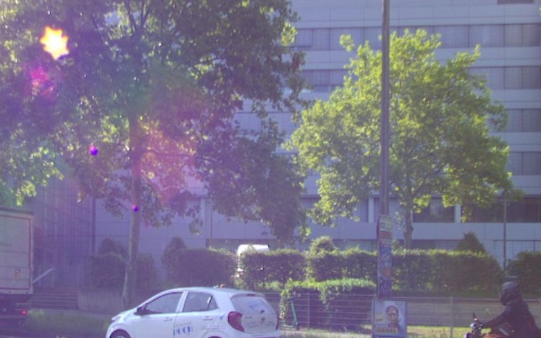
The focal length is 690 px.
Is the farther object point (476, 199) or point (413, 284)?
point (476, 199)

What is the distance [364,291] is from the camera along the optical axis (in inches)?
991

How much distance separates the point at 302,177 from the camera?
59.1ft

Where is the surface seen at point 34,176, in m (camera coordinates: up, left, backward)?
(-0.23, 10.29, -29.41)

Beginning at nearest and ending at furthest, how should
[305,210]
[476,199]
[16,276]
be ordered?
[16,276] → [305,210] → [476,199]

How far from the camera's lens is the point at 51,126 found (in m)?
16.2

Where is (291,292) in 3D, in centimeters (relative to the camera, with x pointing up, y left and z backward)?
(-467, -79, -2686)

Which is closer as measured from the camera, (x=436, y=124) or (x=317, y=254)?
(x=317, y=254)

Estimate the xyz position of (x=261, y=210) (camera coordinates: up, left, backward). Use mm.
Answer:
(-1061, 250, -18182)

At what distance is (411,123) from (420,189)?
5680mm

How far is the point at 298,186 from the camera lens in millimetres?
18177

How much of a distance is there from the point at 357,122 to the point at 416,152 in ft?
11.8

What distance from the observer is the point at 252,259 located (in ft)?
99.7

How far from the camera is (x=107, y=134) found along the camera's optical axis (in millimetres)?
23517

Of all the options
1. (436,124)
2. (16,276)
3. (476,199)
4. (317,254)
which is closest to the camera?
(16,276)

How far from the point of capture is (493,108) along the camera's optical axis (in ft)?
129

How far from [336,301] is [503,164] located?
1613 cm

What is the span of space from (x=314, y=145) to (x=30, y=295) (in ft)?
76.0

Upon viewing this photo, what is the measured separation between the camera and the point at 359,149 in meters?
39.3

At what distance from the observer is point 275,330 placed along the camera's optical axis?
12735mm

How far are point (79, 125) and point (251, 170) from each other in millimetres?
6594

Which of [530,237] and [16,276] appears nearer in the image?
[16,276]

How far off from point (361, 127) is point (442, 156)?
4323 mm
